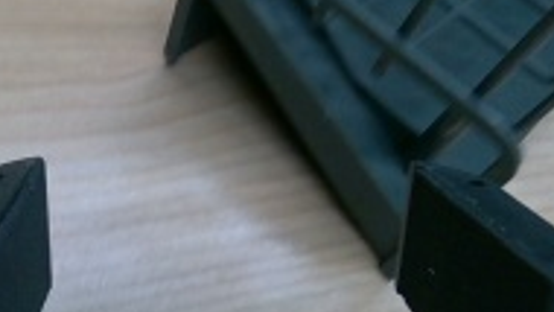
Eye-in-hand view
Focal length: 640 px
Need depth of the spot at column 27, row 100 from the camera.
173 millimetres.

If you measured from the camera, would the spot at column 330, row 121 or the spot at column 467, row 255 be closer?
The spot at column 467, row 255.

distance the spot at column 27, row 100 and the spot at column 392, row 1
113 millimetres.

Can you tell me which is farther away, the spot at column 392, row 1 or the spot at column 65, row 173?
The spot at column 392, row 1.

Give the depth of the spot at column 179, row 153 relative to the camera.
182 millimetres.

